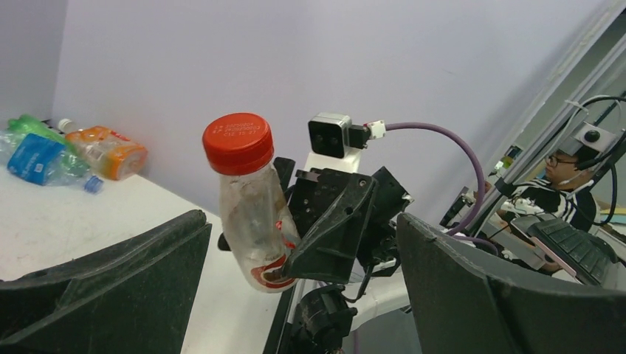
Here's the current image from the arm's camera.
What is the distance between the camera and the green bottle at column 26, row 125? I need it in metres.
0.645 metres

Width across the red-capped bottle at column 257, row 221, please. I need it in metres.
0.044 metres

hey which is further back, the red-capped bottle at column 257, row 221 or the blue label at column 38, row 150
the blue label

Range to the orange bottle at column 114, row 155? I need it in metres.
0.704 metres

